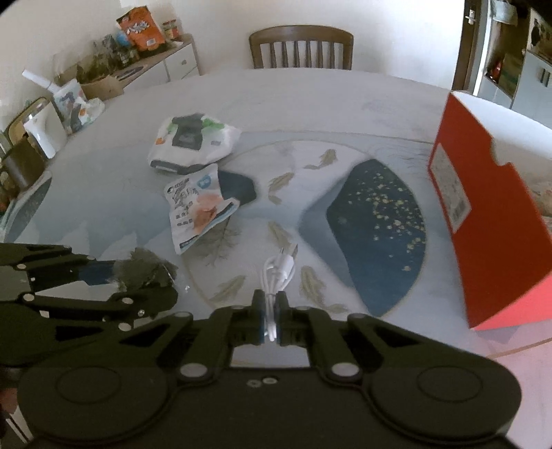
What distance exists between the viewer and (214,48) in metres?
0.968

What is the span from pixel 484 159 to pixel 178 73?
3.686 feet

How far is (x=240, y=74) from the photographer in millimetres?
506

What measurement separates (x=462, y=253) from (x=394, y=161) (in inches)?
5.70

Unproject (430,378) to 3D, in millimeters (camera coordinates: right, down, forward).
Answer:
(39, 35, 46)

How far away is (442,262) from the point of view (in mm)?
196

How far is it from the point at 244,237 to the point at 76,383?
199 mm

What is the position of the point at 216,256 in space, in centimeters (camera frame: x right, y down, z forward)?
(-4.9, 1.8, 22.6)

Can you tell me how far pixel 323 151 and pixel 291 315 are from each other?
0.813 feet

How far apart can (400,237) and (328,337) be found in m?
0.180

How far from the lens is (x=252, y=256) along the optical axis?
22.1cm

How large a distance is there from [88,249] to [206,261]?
0.524 feet

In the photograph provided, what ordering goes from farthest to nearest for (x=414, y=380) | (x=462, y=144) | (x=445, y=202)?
(x=445, y=202)
(x=462, y=144)
(x=414, y=380)

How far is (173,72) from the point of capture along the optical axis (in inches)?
33.09

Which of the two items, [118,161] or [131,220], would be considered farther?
[118,161]

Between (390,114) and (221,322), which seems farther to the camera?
(390,114)

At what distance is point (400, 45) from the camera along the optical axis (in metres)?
0.817

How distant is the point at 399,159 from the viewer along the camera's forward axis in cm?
28.2

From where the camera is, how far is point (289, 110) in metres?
0.372

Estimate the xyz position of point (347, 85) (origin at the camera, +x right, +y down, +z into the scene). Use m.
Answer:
(0.149, -0.293, 0.423)

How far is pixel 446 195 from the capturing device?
0.221 meters

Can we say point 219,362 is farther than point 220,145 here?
No

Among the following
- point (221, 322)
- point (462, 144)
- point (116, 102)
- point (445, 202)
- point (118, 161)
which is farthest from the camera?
point (116, 102)
